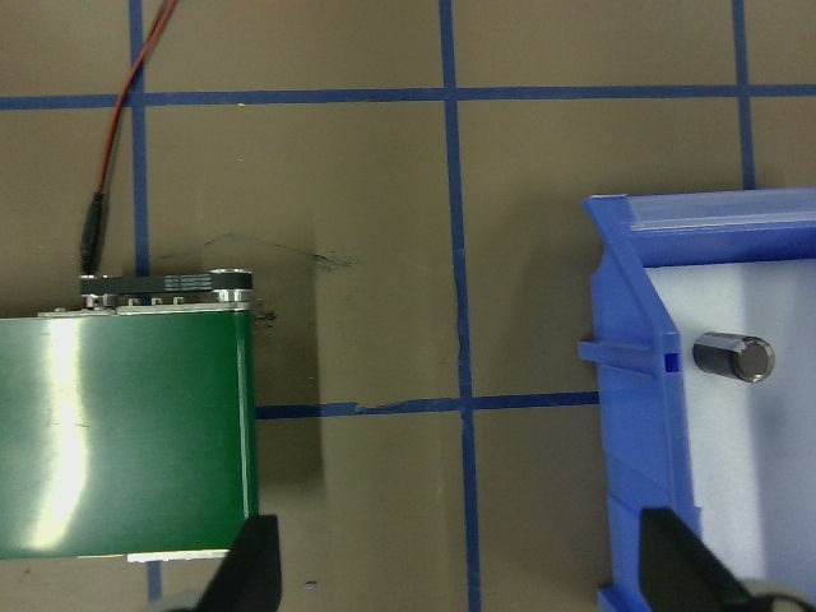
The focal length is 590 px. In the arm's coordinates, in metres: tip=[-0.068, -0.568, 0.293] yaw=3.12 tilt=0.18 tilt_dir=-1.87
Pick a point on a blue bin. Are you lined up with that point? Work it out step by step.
Blue bin: at (625, 383)
Spot straight below the gripper: (410, 412)
Error right in the picture ≈ 0.143 m
Error up in the picture ≈ 0.023 m
Picture right, in the arm's axes = (cos(yaw), sin(yaw)) = (cos(3.12), sin(3.12)) = (-1.000, 0.022)
Picture up, in the arm's axes = (-sin(yaw), cos(yaw)) = (-0.022, -1.000)
Move = error right × picture right + error up × picture up = 0.143 × (-1.000, 0.022) + 0.023 × (-0.022, -1.000) = (-0.144, -0.020) m
Goal = tip + move = (-0.068, -0.568) + (-0.144, -0.020) = (-0.212, -0.588) m
Distance to move = √((-0.144)² + (-0.020)²) = 0.145 m
Lined up (within 0.02 m)? 0.145 ≥ 0.02, so no
